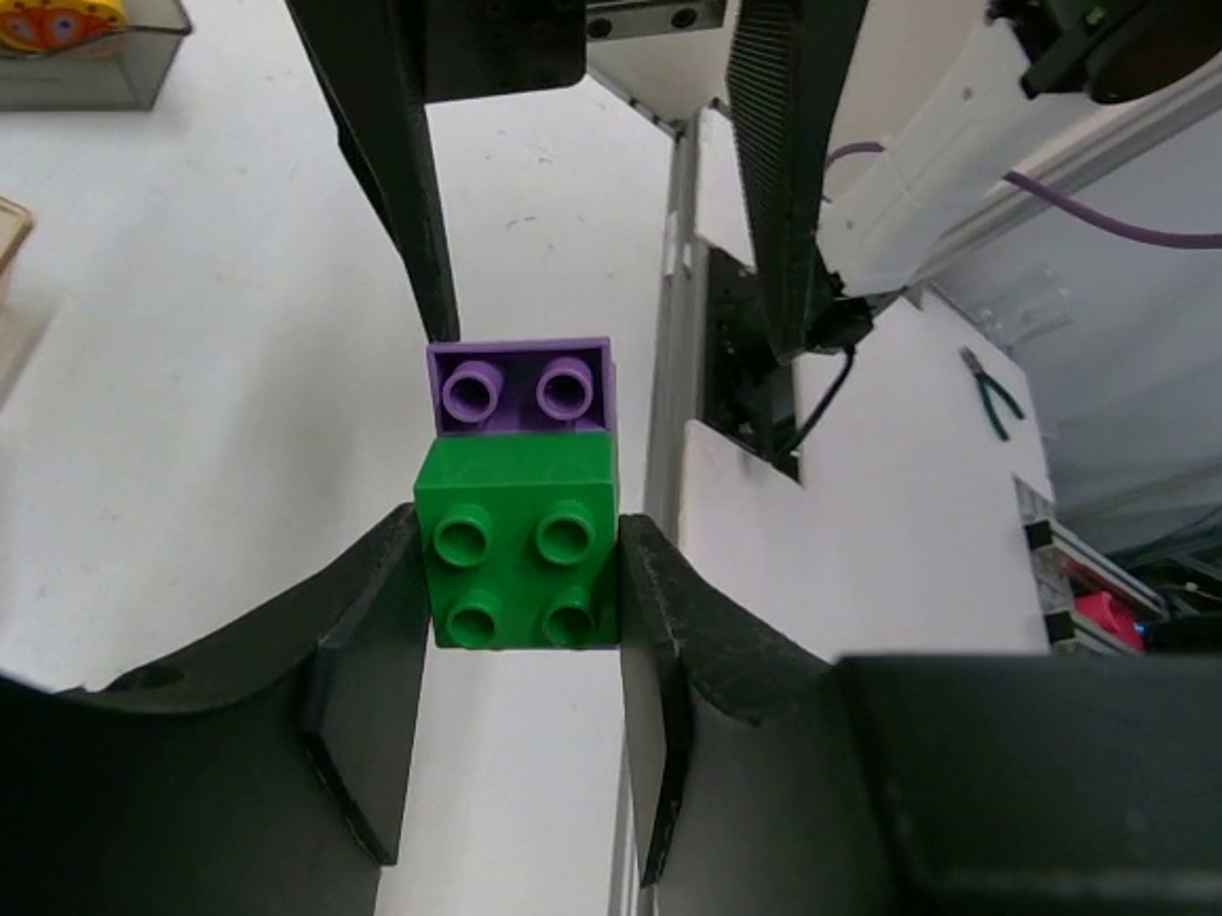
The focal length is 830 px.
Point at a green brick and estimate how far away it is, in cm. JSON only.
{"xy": [518, 551], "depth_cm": 13.2}
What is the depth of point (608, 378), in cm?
14.2
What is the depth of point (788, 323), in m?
0.170
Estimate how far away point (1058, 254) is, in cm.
100.2
